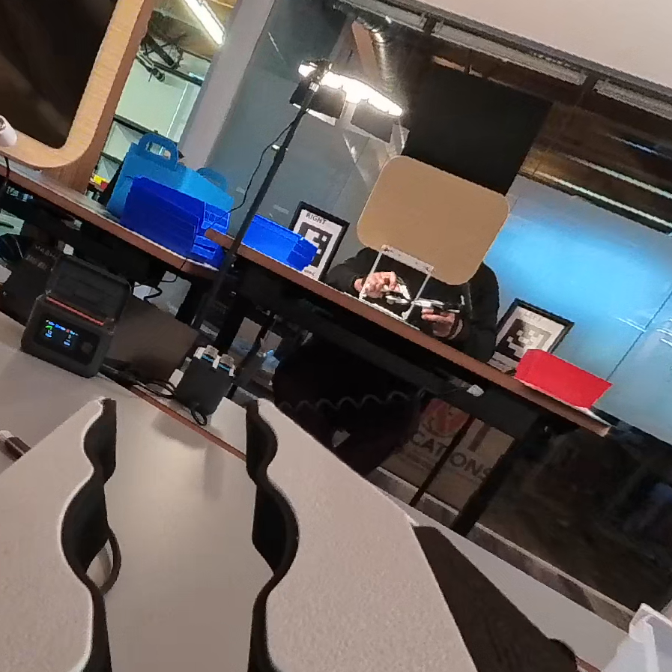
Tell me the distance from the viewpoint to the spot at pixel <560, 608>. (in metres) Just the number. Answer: 0.620
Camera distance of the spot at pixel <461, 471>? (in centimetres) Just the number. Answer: 408.1
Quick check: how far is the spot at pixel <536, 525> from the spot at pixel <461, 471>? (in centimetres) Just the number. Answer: 53.0
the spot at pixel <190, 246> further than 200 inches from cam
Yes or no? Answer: No
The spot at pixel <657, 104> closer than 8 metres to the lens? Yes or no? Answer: Yes
